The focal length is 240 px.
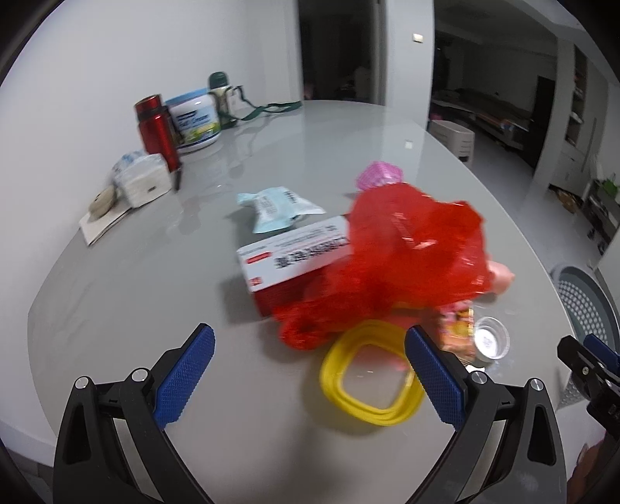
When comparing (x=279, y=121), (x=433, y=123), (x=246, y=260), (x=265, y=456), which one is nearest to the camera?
(x=265, y=456)

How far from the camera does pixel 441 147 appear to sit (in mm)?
490

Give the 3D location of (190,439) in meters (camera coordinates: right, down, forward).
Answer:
(-0.089, 0.133, 0.122)

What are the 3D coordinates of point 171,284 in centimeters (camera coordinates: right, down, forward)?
(-14.9, 2.7, 22.5)

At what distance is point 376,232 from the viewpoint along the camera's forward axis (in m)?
0.13

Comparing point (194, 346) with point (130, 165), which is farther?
point (130, 165)

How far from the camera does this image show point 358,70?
273.8 cm

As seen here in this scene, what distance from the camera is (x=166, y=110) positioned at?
1.232ft

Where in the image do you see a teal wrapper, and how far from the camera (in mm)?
[279, 207], 239 mm

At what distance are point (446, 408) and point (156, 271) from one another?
0.29 metres

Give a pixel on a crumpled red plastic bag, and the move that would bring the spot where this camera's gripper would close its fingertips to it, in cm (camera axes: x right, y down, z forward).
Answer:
[411, 248], offset (5.1, -4.0, -1.8)

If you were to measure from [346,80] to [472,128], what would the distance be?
2.83 meters

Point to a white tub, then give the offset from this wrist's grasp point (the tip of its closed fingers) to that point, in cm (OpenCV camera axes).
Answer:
[196,120], offset (-27.9, -37.5, 33.0)

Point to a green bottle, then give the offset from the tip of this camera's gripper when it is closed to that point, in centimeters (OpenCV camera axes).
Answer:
[221, 95], offset (-27.4, -54.1, 43.8)

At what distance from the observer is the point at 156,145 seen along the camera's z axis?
15.37 inches

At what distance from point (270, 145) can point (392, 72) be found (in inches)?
75.73

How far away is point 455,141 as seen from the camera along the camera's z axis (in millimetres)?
1252

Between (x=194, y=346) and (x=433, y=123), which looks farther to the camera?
(x=433, y=123)

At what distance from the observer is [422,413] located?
13.2cm

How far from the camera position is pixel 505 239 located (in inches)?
9.90

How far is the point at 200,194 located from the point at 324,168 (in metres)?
0.21

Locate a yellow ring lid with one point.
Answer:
(333, 384)

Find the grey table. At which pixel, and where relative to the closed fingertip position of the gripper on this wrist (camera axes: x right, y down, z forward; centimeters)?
(155,295), offset (-16.7, 0.3, 8.5)
